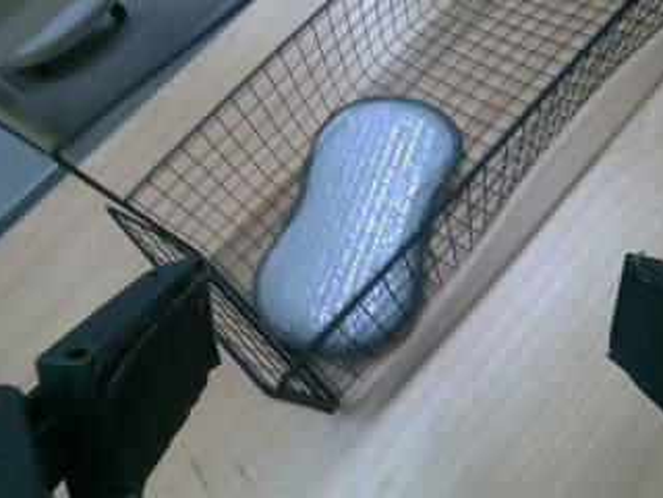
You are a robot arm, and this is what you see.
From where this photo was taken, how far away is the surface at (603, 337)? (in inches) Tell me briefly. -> 8.4 inches, roughly.
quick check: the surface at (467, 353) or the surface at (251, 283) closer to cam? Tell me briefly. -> The surface at (467, 353).
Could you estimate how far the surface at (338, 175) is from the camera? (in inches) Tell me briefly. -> It's about 11.0 inches away.
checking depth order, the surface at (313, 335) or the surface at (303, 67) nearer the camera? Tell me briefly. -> The surface at (313, 335) is closer to the camera.
